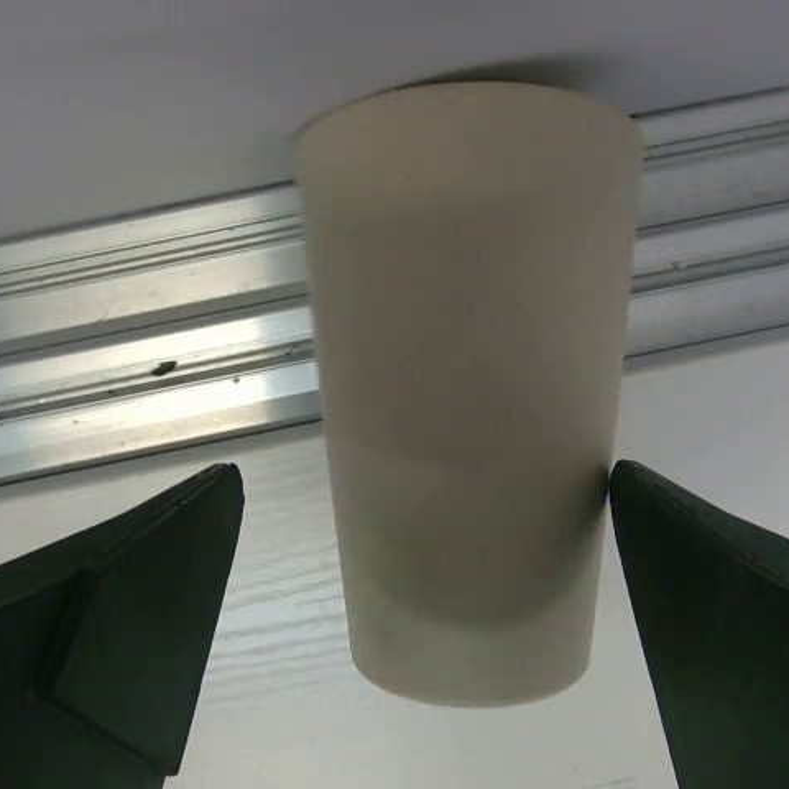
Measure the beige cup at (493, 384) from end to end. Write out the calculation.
Real size ≈ 12.9 cm
Opposite edges: (461, 78), (527, 703)
Size in the image = √((527 - 461)² + (703 - 78)²) = 628 px
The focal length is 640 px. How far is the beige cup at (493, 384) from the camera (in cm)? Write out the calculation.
Distance = focal length · real size / size in the image = 640 · 12.9 / 628 = 13.1 cm
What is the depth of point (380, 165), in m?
0.121
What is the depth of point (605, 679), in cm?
23.0
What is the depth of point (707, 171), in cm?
20.5
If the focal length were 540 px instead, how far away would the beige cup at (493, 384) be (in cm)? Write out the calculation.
Distance = focal length · real size / size in the image = 540 · 12.9 / 628 = 11.1 cm
